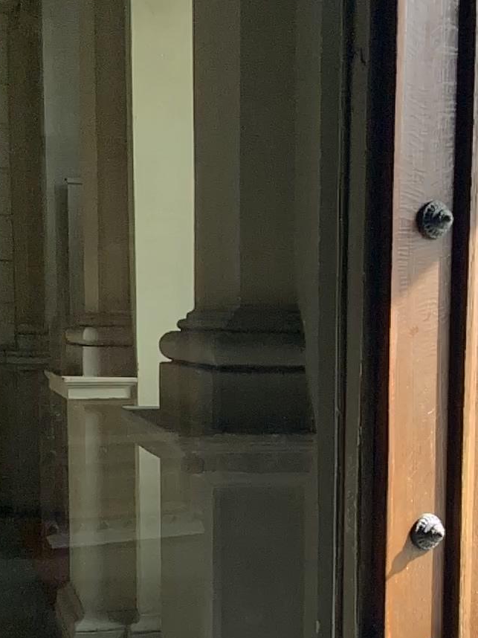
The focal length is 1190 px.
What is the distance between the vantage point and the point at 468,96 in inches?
78.2

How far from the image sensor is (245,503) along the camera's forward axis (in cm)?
285

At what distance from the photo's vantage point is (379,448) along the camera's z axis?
1941 mm

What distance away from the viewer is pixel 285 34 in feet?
9.21

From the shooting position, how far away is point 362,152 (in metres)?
1.94

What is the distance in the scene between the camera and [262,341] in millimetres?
2836

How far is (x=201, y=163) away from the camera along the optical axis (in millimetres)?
3293

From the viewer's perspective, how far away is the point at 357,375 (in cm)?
194
